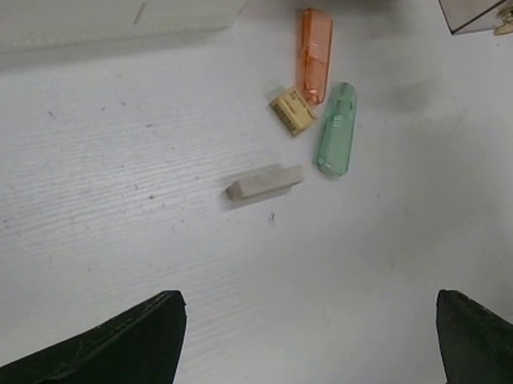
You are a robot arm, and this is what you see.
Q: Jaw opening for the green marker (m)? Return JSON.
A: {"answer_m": 0.026}
